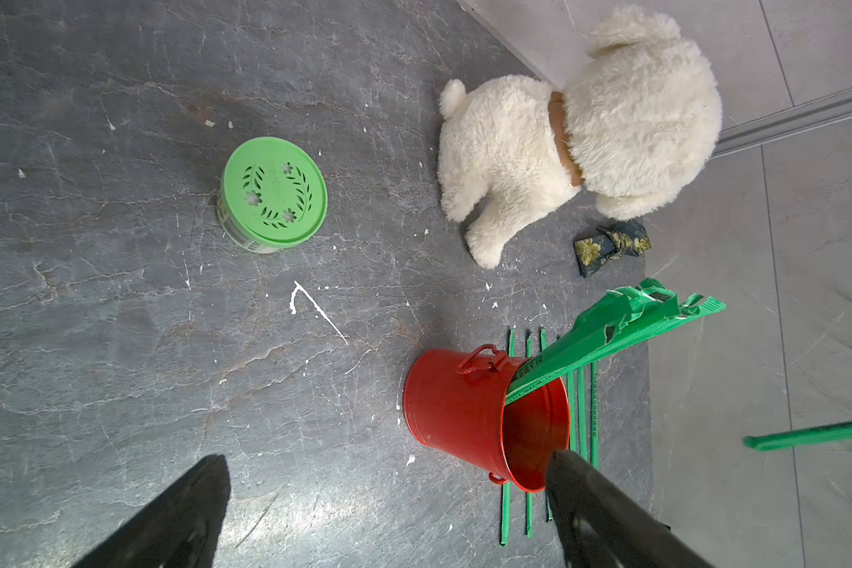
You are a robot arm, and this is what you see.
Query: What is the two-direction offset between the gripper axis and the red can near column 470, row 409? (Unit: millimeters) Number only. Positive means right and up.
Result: 62, -105
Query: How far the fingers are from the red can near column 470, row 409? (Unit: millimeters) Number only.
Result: 175
